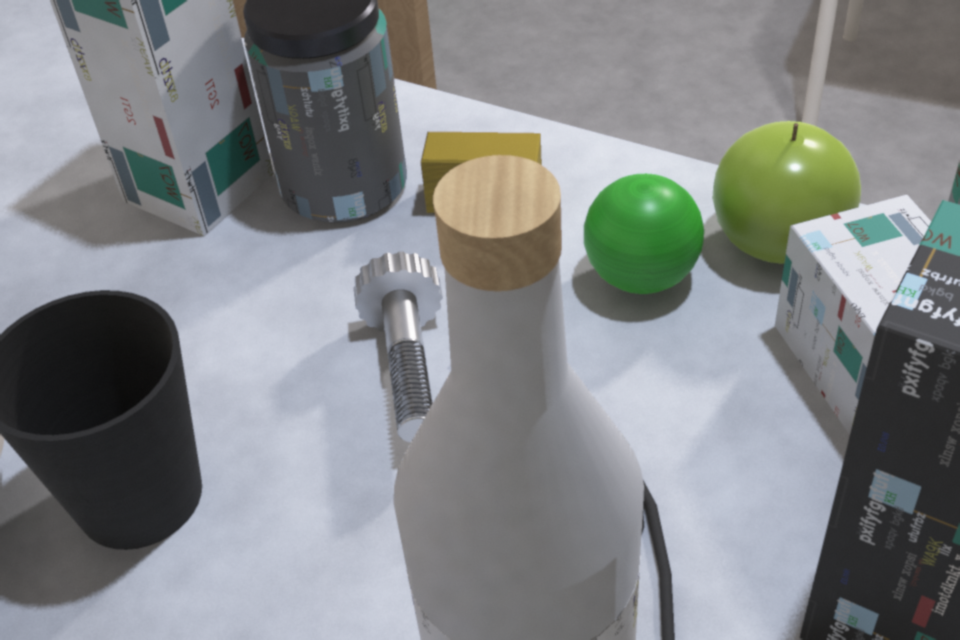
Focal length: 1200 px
- true distance the jar located at (327, 104) to the bolt located at (400, 310): 12.8 centimeters
- more distant: the bolt located at (400, 310) or the bottle located at (515, 438): the bolt
- the jar located at (327, 104) distance from viewpoint: 67.0 centimeters
- the bottle located at (515, 438) to the ball located at (643, 233) dist: 33.2 centimeters
- farther target (pixel (938, 394), the ball located at (643, 233)): the ball located at (643, 233)
